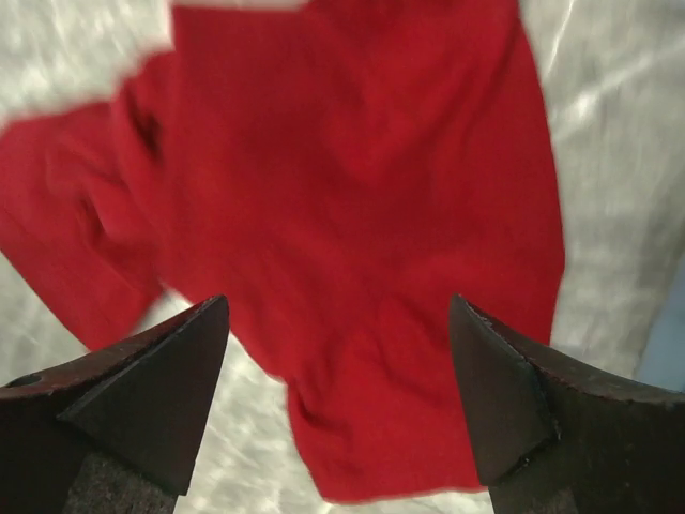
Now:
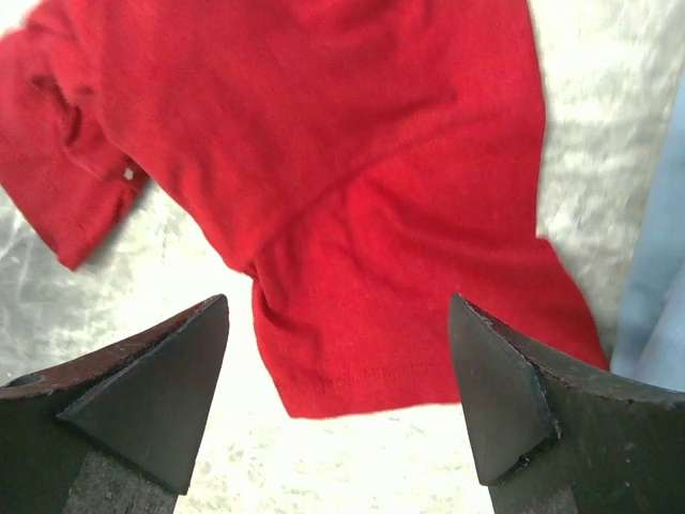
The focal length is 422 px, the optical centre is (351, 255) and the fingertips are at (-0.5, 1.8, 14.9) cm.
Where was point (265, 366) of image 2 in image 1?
[302, 460]
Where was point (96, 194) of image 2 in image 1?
[125, 294]
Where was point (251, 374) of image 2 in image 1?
[290, 477]
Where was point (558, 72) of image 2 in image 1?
[576, 217]
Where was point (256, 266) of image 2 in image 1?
[296, 379]
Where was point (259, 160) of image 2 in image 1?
[304, 296]
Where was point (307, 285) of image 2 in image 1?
[342, 391]
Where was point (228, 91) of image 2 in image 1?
[283, 247]
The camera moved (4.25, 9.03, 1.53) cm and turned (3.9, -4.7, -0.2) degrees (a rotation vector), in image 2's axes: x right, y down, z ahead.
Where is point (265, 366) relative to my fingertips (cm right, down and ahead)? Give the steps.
Same point in image 1: (302, 460)
Lens distortion: small
Without the rotation = (302, 460) rotated by (-3.9, 4.7, 0.2) degrees = (335, 495)
Shift in y = 495 - 366 = 129 px
Pixels from centre = 495 - 255 = 240 px
Depth = (focal length * move down - pixels from centre * move ahead) / shift = (422 * 9.03 - 240 * 1.53) / 129 = (3810.66 - 367.2) / 129 = 3443.46 / 129 = 26.7 cm
Right of the camera = (x - centre x) * depth / focal length = (265 - 351) * 26.7 / 422 = -5.4 cm
Down from the camera = (y - centre y) * depth / focal length = (366 - 255) * 26.7 / 422 = 7.0 cm
Offset = (right, down, depth) - fingertips = (-5.4, 7.0, 26.7) - (-0.5, 1.8, 14.9) = (-4.9, 5.2, 11.8) cm
Between the fingers? no
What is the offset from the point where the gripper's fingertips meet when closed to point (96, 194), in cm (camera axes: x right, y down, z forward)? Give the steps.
Same point in image 1: (125, 294)
Lens distortion: small
Without the rotation = (125, 294) rotated by (-3.9, 4.7, 0.2) degrees = (166, 320)
Shift in y = 320 - 194 = 126 px
Pixels from centre = 320 - 255 = 65 px
Depth = (focal length * move down - pixels from centre * move ahead) / shift = (422 * 9.03 - 65 * 1.53) / 126 = (3810.66 - 99.45) / 126 = 3711.21 / 126 = 29.5 cm
Right of the camera = (x - centre x) * depth / focal length = (96 - 351) * 29.5 / 422 = -17.8 cm
Down from the camera = (y - centre y) * depth / focal length = (194 - 255) * 29.5 / 422 = -4.3 cm
Offset = (right, down, depth) - fingertips = (-17.8, -4.3, 29.5) - (-0.5, 1.8, 14.9) = (-17.3, -6.1, 14.6) cm
Between the fingers? no
